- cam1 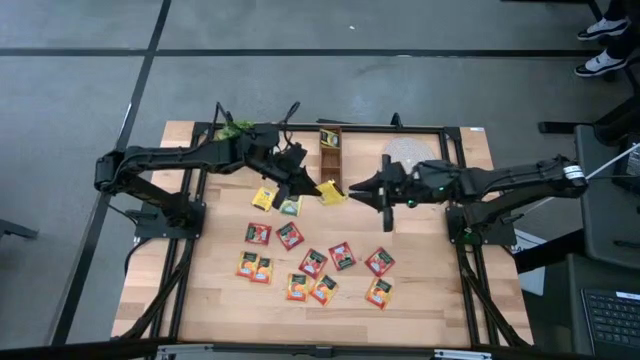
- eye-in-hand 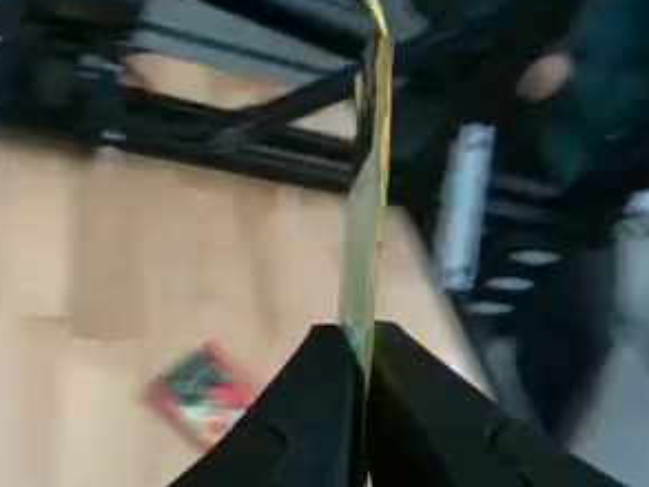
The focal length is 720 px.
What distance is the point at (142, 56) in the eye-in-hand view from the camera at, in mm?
686 millimeters.
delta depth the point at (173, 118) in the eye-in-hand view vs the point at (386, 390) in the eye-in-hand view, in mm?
539 millimeters.
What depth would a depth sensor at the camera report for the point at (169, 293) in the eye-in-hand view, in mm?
505 millimeters.
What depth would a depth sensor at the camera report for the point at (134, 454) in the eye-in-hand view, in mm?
406 millimeters.
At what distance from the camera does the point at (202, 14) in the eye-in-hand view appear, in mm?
826 millimeters.
